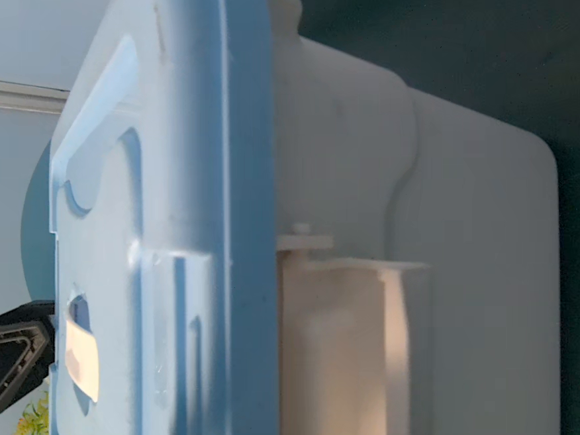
**Question:** Quick one: depth of the spot at (511, 233) in millimetres? No need to be exact.
**Answer:** Roughly 159 millimeters from the viewpoint.

**Question:** Which is nearer in depth, the spot at (464, 44) or the spot at (406, 373)?
**Answer:** The spot at (406, 373), by the look of it.

**Question:** distance the spot at (577, 282) and the spot at (511, 233)
I need it in millimetres. No need to be exact.
**Answer:** They're about 58 millimeters apart.

**Question:** Let me know whether the spot at (399, 126) is farther from the camera than 57 millimeters. Yes or no?
**Answer:** Yes.

**Question:** For the spot at (577, 282) and the spot at (247, 341), which is farther from the camera?
**Answer:** The spot at (577, 282), by depth.

**Question:** Give me the range from the camera to the spot at (503, 25). I need it in millimetres. No need to be exact.
**Answer:** About 222 millimeters from the camera.

